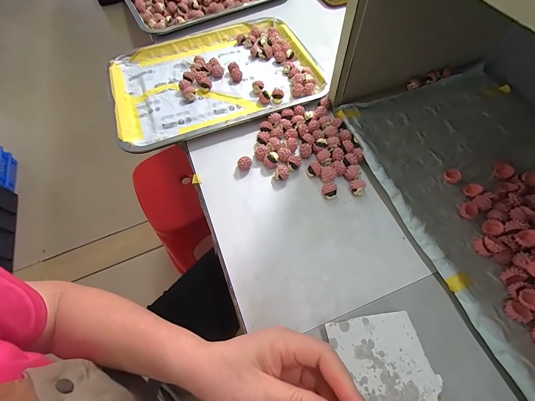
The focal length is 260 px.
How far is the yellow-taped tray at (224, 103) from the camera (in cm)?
46.5
